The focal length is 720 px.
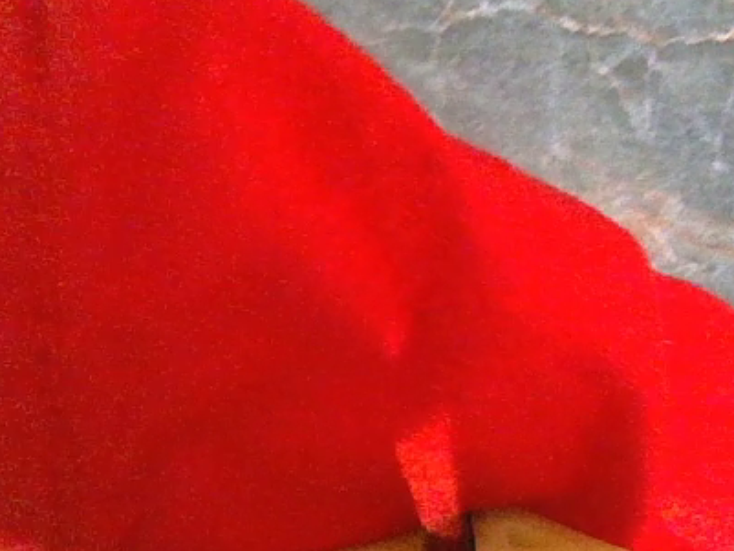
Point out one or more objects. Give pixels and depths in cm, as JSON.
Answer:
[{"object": "red t-shirt", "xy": [134, 293], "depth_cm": 8.1}]

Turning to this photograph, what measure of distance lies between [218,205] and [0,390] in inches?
1.19

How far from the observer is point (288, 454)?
0.288ft

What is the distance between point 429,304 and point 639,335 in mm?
30

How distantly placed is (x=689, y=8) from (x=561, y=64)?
19 mm

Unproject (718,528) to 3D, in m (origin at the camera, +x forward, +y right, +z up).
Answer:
(0.105, 0.053, -0.039)

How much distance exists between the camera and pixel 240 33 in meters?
0.077

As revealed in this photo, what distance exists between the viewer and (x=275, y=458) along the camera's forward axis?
0.287 feet

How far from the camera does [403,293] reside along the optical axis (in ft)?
0.287

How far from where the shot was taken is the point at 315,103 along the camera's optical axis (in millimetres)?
81

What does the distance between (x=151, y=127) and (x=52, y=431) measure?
0.116 feet

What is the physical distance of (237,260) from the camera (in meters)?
0.082

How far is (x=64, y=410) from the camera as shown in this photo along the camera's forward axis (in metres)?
0.082

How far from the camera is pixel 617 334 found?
0.304ft

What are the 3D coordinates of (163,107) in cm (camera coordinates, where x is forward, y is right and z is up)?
(7.7, -2.1, 1.8)

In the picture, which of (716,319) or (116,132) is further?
(716,319)
